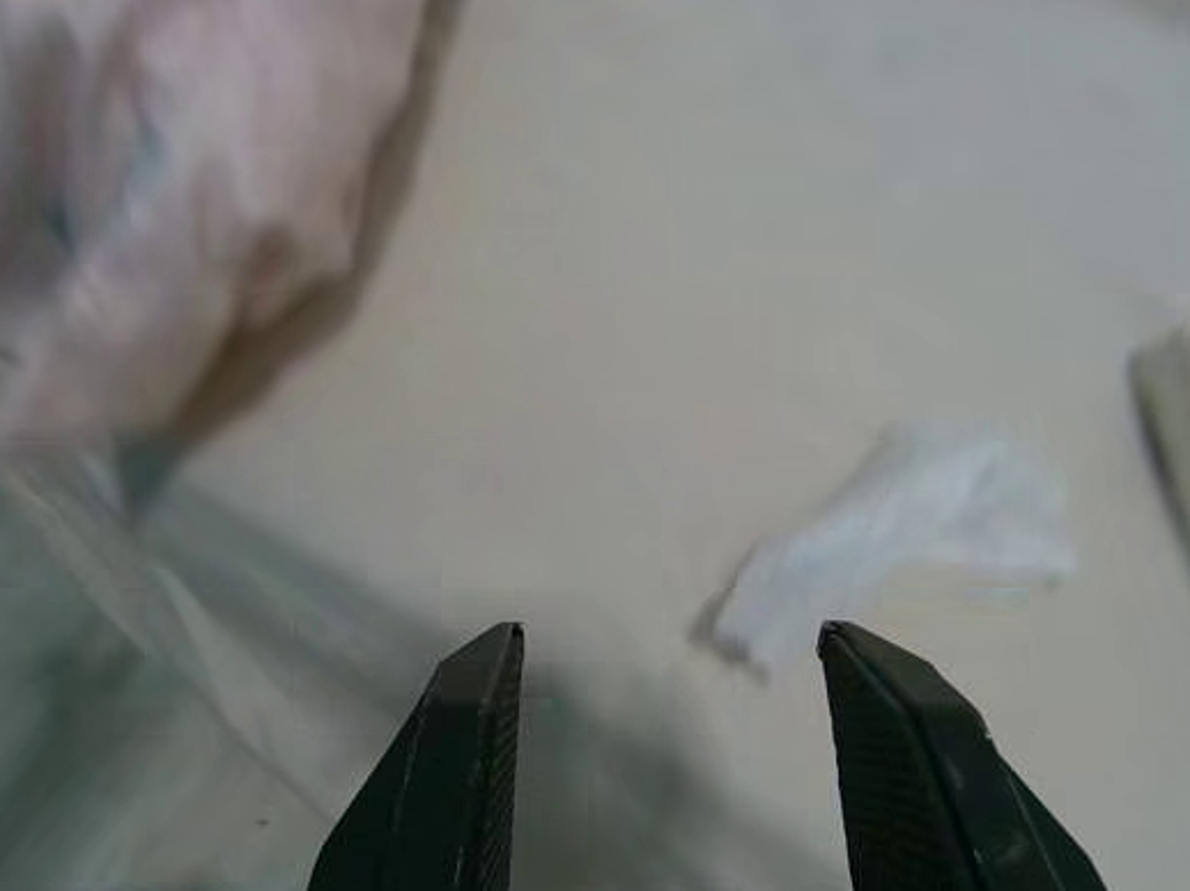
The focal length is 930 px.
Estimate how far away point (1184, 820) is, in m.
0.213
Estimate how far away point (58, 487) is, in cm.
33.8
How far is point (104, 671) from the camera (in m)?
0.820
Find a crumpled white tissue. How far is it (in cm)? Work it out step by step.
Location: (913, 536)
Opposite edges: (716, 594), (1050, 479)
Apparent size = √((1050 − 716)² + (594 − 479)²) = 353 px
Actual size ≈ 9.6 cm
Distance = focal length × actual size ÷ apparent size = 930 × 9.6 ÷ 353 = 25.3 cm
